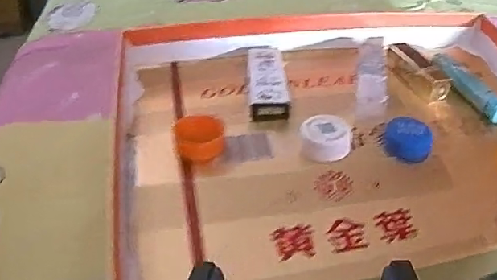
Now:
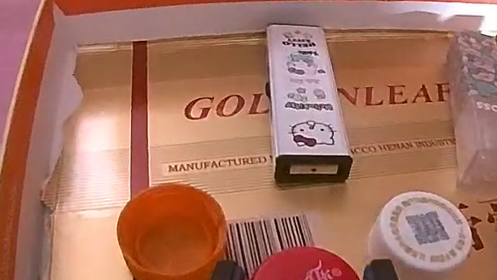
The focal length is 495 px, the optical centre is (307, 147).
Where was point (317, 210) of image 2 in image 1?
[273, 130]
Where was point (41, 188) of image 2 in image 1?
[126, 129]
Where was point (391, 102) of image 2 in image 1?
[320, 85]
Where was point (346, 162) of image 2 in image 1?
[287, 107]
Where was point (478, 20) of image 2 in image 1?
[381, 38]
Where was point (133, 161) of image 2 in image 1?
[174, 116]
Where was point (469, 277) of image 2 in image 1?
[354, 158]
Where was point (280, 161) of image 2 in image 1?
[252, 109]
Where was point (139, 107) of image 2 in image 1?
[176, 93]
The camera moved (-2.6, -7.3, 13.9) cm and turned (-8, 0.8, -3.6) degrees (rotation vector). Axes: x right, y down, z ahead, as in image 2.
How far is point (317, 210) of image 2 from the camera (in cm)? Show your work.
Same point in image 1: (273, 130)
Lens distortion: small
Corrected for the turn = (273, 130) rotated by (8, -0.8, 3.6) degrees = (269, 58)
Parallax in y = 58 - 210 = -152 px
Pixels from centre = 58 - 147 = -89 px
Depth = (focal length * move down - pixels from centre * move ahead) / parallax = (495 * (-7.3) - (-89) * 13.9) / (-152) = (-3613.5 - (-1237.1)) / (-152) = -2376.4 / (-152) = 15.6 cm
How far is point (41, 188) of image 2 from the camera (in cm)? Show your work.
Same point in image 1: (126, 129)
Lens distortion: too large to triangulate
Depth by eye: about 14.2 cm
